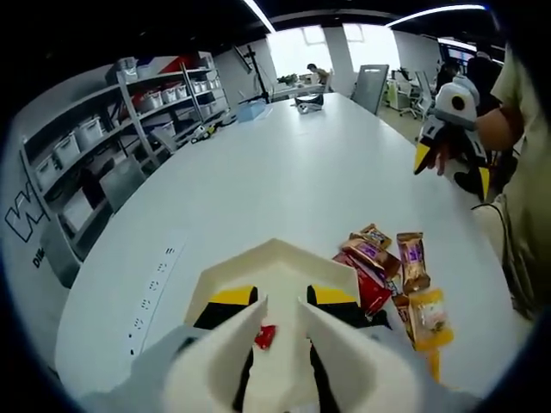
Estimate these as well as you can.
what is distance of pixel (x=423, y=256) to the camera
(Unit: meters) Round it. 0.17 metres
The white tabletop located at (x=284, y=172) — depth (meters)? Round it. 0.43 metres
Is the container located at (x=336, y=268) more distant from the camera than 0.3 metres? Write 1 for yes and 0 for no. 0
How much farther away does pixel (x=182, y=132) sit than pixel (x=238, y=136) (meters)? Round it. 1.66 metres
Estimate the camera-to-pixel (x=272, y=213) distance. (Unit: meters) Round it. 0.32 metres
